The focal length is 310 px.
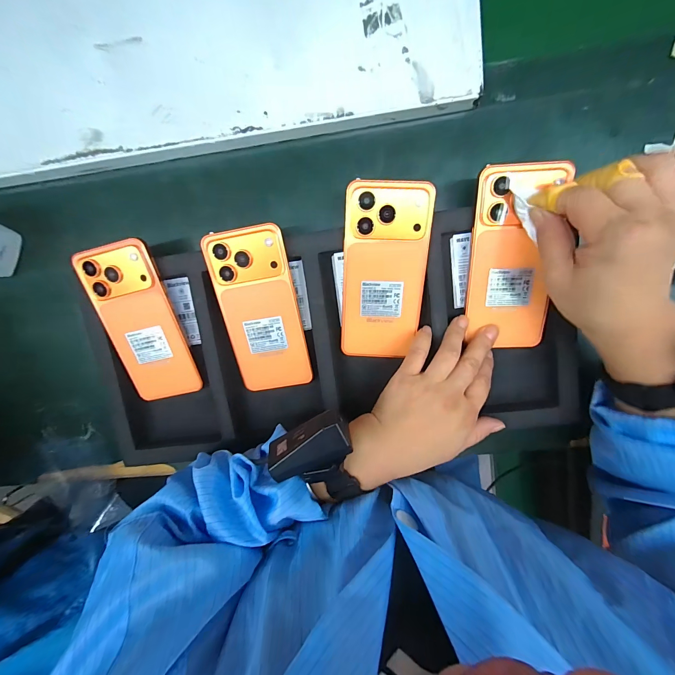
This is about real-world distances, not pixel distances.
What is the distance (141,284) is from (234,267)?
0.097 meters

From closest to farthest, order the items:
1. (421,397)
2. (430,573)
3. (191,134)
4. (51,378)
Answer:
(430,573), (421,397), (191,134), (51,378)

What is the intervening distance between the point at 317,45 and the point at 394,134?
0.325 feet

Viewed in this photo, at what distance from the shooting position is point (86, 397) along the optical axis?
357mm

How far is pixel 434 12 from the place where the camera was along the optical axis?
0.862 feet

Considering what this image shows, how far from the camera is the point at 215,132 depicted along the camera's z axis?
28.9 cm

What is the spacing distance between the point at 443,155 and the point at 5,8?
43.4cm

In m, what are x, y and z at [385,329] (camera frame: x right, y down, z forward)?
(0.048, -0.008, 0.307)

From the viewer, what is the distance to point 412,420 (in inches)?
10.46

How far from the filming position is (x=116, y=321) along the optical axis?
0.314m

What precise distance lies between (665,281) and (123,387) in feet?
1.562

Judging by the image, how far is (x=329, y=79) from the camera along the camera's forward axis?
276 millimetres

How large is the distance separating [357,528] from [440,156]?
1.109 ft

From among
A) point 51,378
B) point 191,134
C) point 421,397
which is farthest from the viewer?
point 51,378

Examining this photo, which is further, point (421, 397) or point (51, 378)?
point (51, 378)

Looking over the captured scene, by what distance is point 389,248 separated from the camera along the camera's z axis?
0.280 meters

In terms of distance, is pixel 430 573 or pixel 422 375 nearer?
pixel 430 573

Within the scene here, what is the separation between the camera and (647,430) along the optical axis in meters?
0.239

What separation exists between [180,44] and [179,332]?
0.267m

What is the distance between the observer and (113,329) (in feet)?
1.038

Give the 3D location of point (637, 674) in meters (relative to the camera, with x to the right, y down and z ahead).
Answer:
(0.157, 0.176, 0.161)

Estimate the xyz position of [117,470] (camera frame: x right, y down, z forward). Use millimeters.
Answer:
(-274, 165, 383)

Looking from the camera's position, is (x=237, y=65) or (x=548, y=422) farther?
(x=548, y=422)
